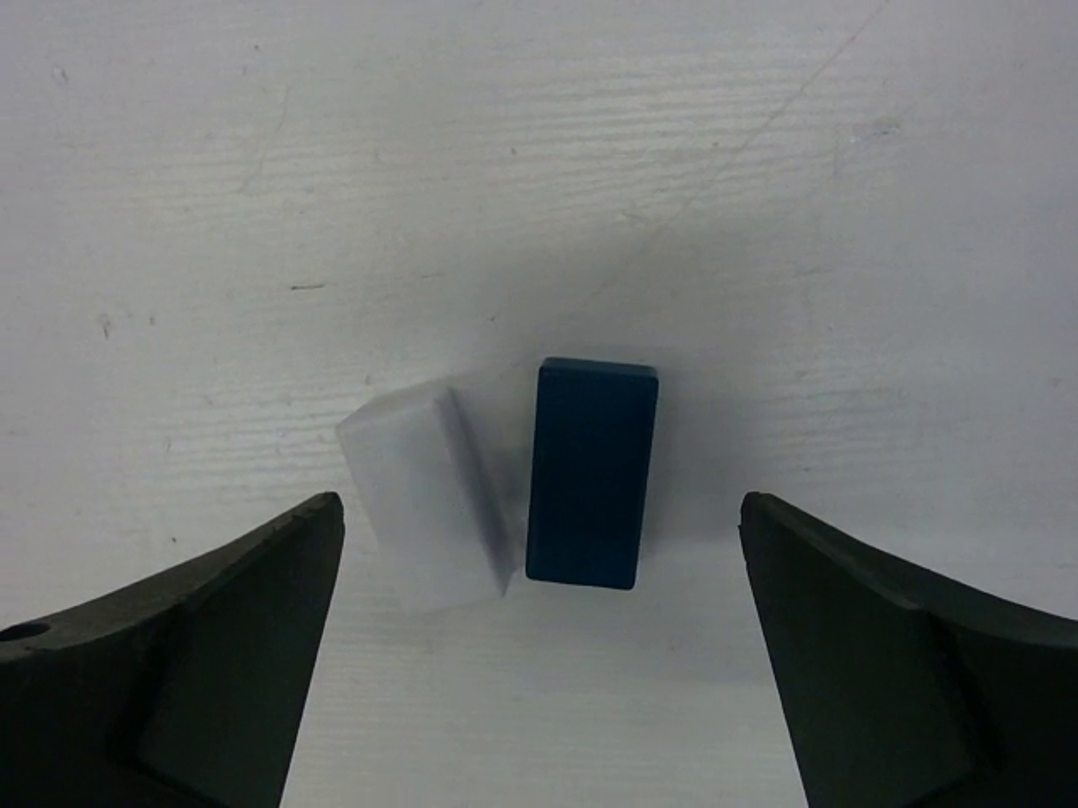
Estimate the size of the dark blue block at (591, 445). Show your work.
Actual span ≈ 6.0 cm
Endpoints: (578, 584), (600, 362)
Span in the image = √((600 - 578)² + (584 - 362)²) = 223 px
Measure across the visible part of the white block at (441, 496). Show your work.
Actual span ≈ 3.1 cm
Endpoints: (372, 521), (484, 481)
Span in the image = √((484 - 372)² + (521 - 481)²) = 119 px
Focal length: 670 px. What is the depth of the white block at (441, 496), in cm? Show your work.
Distance = focal length · actual span / span in the image = 670 · 3.1 / 119 = 17.5 cm
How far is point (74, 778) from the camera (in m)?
0.065
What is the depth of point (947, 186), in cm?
15.2
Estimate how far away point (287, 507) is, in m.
0.195
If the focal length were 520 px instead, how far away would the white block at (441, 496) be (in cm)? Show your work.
Distance = focal length · actual span / span in the image = 520 · 3.1 / 119 = 13.5 cm
